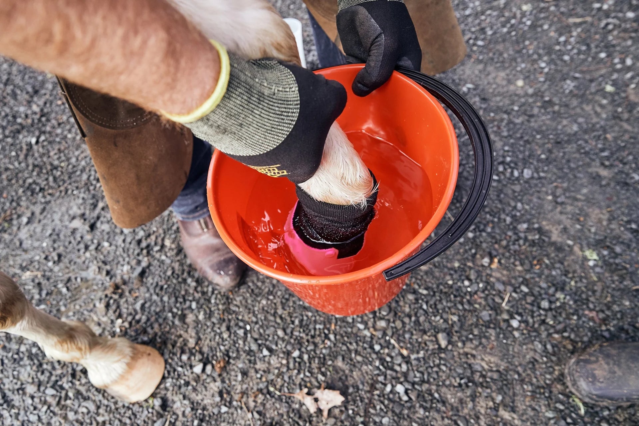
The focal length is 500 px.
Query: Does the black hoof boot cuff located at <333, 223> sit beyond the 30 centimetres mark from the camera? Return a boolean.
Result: True
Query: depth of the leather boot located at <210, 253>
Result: ~85.5 centimetres
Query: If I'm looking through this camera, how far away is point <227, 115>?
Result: ~41.9 centimetres
